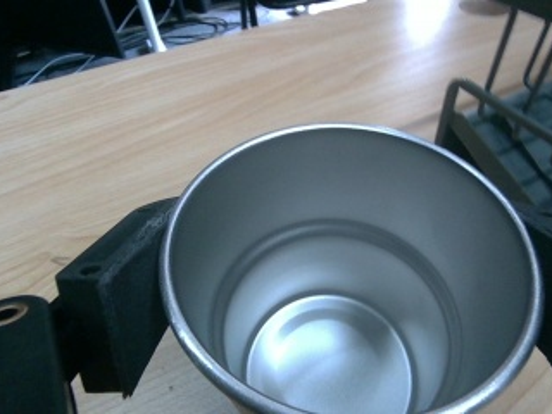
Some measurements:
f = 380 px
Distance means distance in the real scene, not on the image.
1. Quick check: how far is the spot at (457, 121) from the spot at (385, 368)?
about 5.0 inches
2. What is the Euclidean distance between the spot at (342, 88) and the spot at (80, 164)?
about 7.3 inches
3. The spot at (280, 316) from the spot at (495, 340), distance?
about 2.7 inches
4. What's the distance to the spot at (280, 316) from the camera position?
about 4.9 inches
